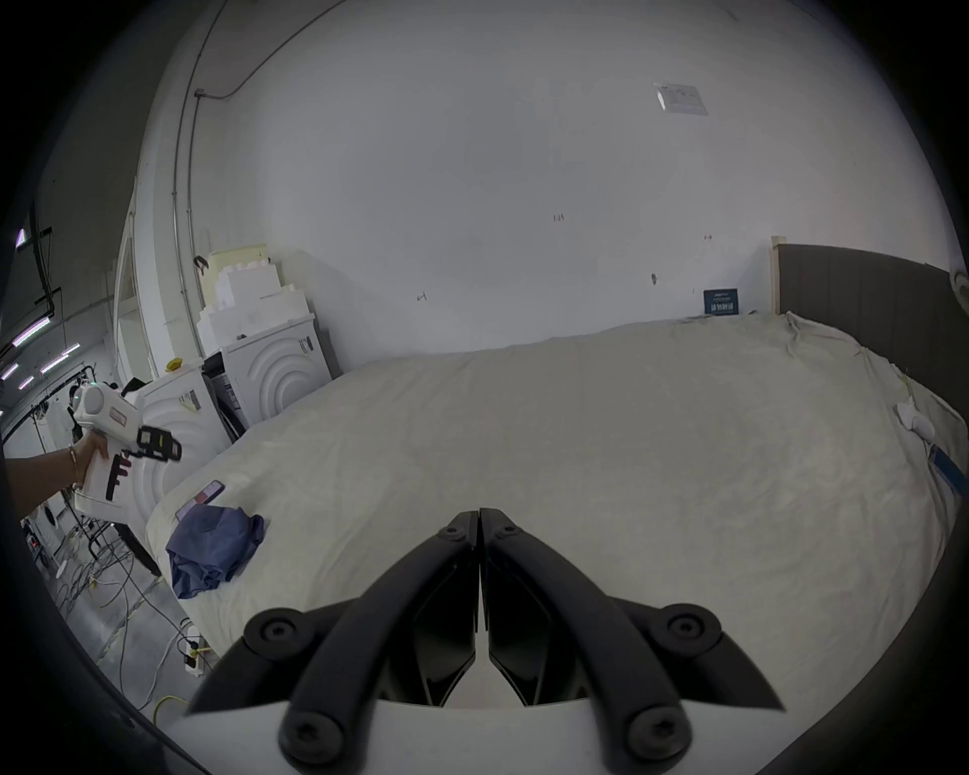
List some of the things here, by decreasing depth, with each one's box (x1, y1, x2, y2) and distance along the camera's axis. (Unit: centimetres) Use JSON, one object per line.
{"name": "white washing machine", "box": [216, 314, 331, 429], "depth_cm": 99.8}
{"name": "dark blue box", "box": [704, 289, 739, 315], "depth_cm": 88.6}

